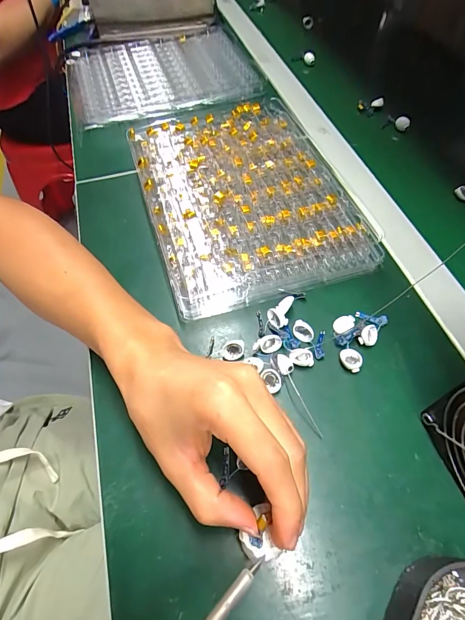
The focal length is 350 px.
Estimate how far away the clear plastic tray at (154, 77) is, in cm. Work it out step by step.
Opposite edges: (69, 92), (249, 60)
True size ≈ 27.9 cm
Size in the image = √((249 − 69)² + (92 − 60)²) = 183 px
Depth = focal length × true size / size in the image = 350 × 27.9 / 183 = 53.4 cm
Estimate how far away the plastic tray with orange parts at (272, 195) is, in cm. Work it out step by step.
Opposite edges: (171, 290), (376, 231)
True size ≈ 22.7 cm
Size in the image = √((376 − 171)² + (290 − 231)²) = 213 px
Depth = focal length × true size / size in the image = 350 × 22.7 / 213 = 37.3 cm
